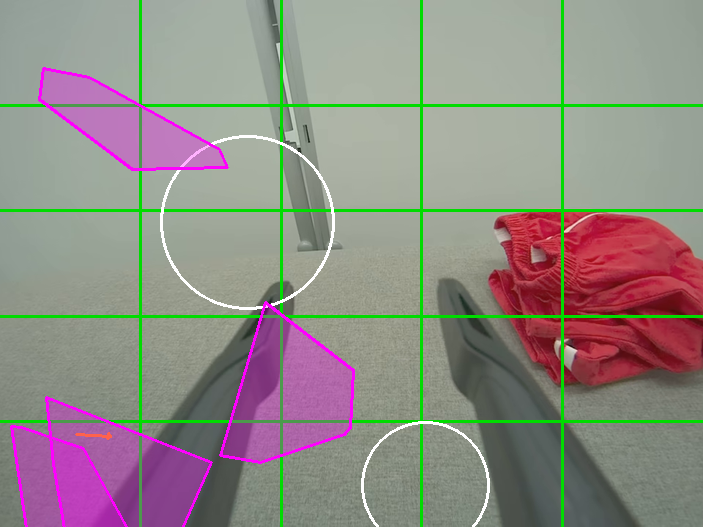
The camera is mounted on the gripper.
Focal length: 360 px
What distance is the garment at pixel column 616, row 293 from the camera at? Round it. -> 27 centimeters
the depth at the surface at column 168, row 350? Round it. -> 36 centimeters
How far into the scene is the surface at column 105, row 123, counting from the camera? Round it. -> 77 centimeters
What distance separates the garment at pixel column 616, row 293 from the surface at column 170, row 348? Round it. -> 39 centimeters
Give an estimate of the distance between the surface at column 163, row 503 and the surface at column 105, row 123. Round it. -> 94 centimeters
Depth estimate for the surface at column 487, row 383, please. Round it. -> 8 centimeters
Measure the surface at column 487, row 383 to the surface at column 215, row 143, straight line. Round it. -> 82 centimeters
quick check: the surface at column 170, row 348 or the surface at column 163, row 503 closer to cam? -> the surface at column 163, row 503
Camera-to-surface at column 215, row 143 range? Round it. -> 78 centimeters
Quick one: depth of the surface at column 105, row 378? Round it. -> 33 centimeters
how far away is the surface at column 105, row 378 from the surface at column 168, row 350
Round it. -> 6 centimeters
